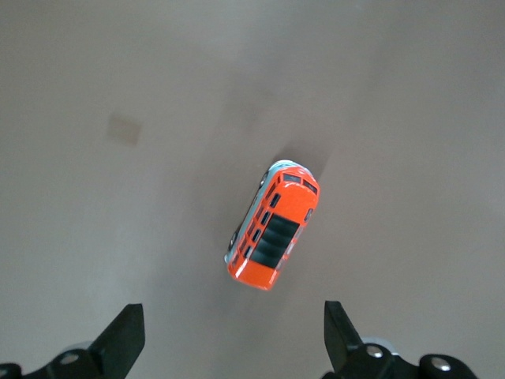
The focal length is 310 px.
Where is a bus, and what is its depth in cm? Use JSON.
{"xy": [273, 225], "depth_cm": 27.0}
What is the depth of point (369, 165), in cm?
31.8
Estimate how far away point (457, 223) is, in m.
0.348
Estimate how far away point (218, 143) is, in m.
0.298
